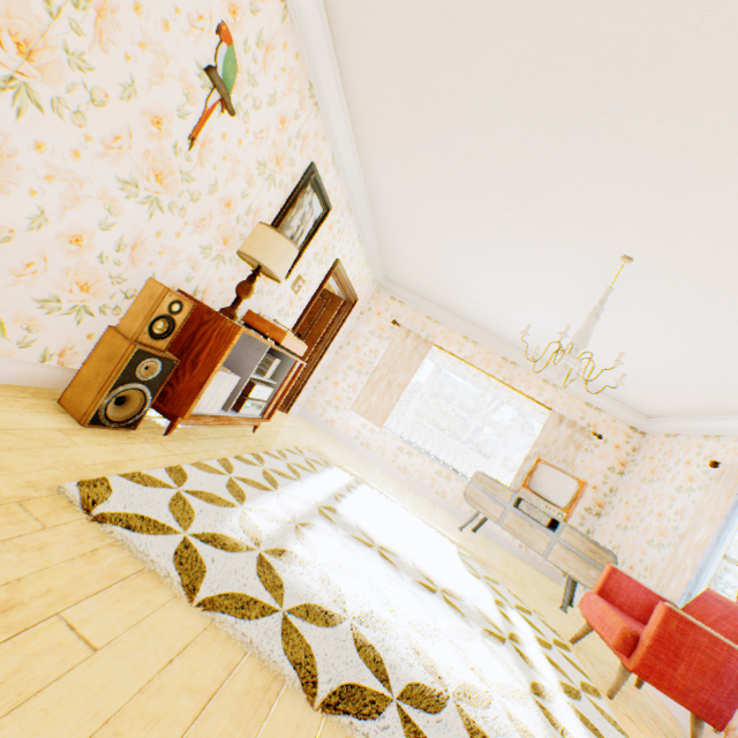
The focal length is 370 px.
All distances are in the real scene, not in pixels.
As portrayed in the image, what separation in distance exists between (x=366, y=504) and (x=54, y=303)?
316 centimetres

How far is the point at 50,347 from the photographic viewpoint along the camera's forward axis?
2.27m

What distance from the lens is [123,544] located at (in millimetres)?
1506

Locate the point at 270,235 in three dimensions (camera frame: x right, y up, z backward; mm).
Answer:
(-766, 1034, -2865)

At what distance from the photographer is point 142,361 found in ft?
7.60

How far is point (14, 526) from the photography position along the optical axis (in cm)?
130

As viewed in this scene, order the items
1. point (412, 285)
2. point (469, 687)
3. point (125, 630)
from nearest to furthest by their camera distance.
1. point (125, 630)
2. point (469, 687)
3. point (412, 285)

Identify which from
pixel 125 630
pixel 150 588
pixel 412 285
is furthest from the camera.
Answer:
pixel 412 285

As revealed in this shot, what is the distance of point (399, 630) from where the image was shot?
2.00 metres

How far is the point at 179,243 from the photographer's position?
2701 millimetres

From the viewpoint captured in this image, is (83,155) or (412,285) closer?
(83,155)

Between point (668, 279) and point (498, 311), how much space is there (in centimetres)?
267

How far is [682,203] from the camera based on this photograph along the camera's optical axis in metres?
2.44

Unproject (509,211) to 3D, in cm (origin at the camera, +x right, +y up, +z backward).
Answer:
(132, 148, -348)

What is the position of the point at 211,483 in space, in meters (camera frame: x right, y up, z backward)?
(-1.02, -0.74, -2.39)

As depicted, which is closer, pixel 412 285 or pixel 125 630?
pixel 125 630

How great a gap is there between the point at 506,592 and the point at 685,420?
3.80 metres

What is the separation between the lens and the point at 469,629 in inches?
100

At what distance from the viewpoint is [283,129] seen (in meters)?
3.01

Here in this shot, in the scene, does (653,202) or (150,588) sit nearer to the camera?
(150,588)

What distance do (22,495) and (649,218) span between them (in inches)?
156

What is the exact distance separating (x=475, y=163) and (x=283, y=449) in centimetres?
341

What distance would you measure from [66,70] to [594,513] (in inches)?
312
